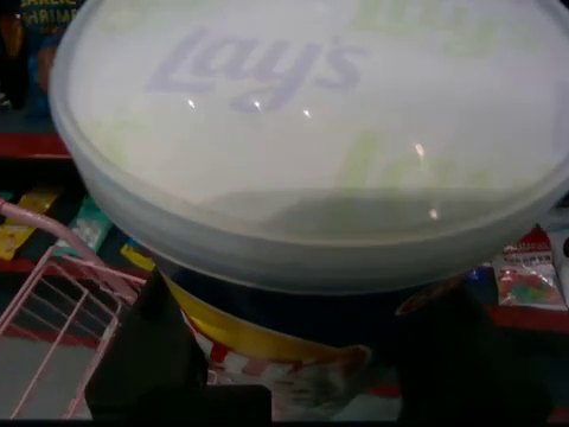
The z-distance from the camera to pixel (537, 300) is 801 mm.
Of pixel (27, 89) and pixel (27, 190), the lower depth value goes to pixel (27, 89).
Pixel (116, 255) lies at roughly 949 mm from the camera.
